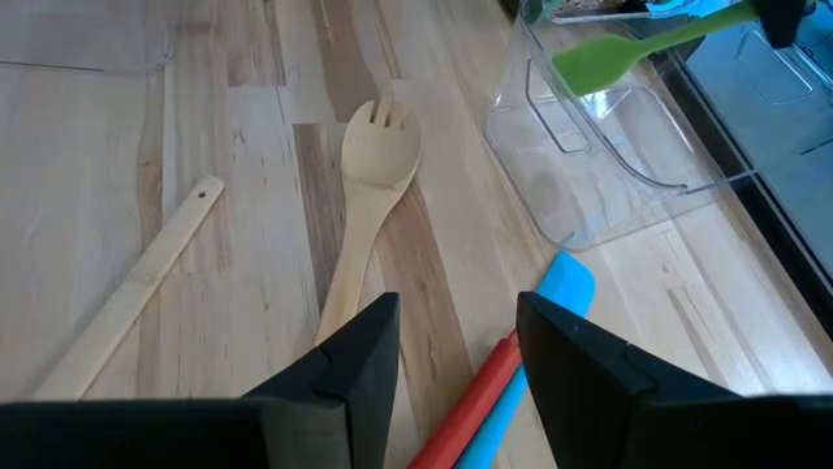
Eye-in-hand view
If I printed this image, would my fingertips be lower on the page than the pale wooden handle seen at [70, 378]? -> no
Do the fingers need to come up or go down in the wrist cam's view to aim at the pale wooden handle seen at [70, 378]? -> down
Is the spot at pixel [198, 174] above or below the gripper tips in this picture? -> above
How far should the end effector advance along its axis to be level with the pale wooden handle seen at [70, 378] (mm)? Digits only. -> 78
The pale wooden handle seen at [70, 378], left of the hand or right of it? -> left
